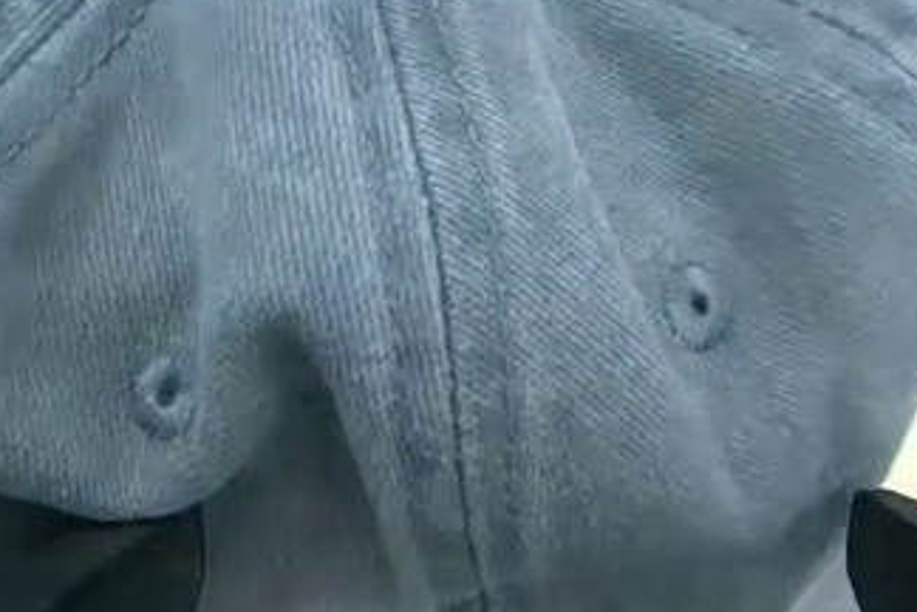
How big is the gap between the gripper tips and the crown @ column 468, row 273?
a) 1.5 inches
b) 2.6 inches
a
